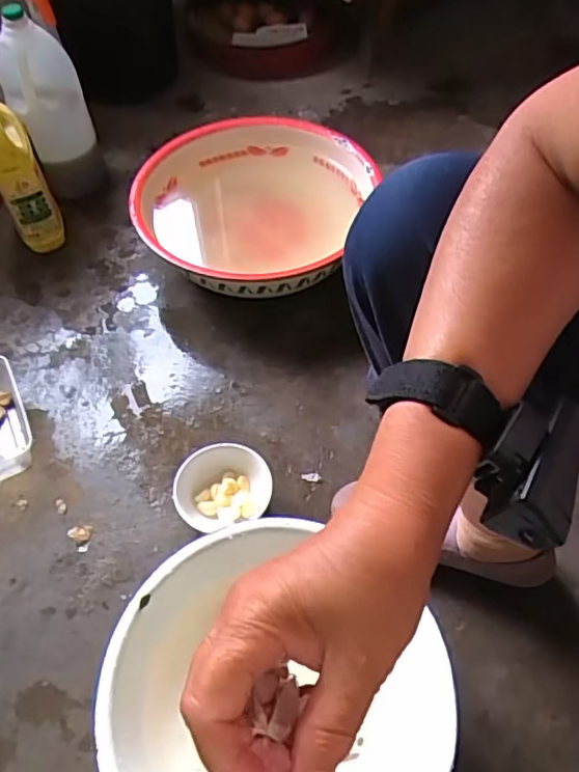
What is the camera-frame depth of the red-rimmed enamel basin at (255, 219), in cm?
93.3
